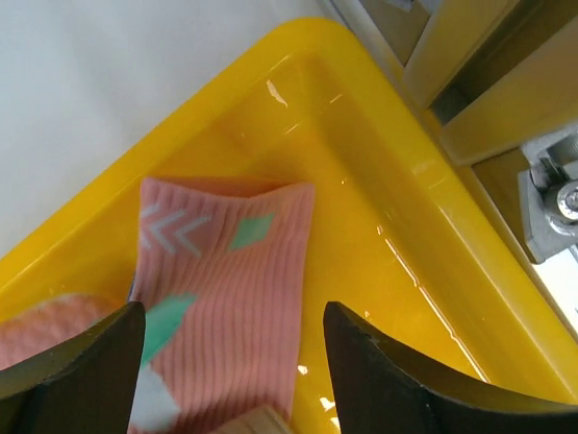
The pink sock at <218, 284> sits 16.5 cm from the camera.
